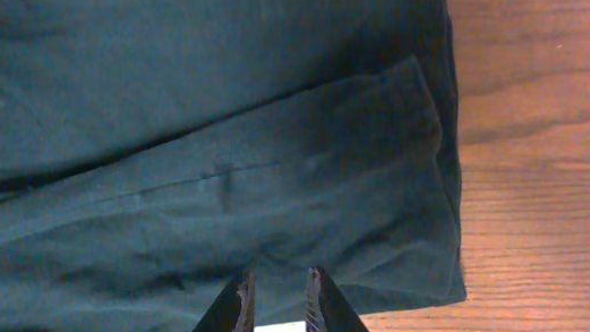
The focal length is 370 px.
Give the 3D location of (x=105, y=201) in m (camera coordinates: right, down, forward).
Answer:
(-0.099, 0.018, 0.188)

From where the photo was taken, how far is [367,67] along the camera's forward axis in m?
0.187

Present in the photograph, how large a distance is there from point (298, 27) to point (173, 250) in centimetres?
13.2

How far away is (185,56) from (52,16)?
0.239 ft

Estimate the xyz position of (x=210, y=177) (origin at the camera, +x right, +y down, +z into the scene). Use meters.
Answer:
(-0.044, 0.006, 0.189)

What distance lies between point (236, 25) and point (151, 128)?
69 millimetres

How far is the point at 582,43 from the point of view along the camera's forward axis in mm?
188

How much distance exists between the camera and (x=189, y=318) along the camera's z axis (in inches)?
7.56

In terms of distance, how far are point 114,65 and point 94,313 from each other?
13.1 centimetres

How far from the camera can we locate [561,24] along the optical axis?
0.615 ft

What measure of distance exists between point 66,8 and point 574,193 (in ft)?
0.914

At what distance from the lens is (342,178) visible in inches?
7.47

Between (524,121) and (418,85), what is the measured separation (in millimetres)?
57

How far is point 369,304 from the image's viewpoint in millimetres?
192

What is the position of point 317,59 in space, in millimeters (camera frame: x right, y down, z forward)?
(11, -54, 187)

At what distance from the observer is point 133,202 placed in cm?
18.9

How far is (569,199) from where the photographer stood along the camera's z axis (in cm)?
19.2

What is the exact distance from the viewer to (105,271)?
0.620 feet
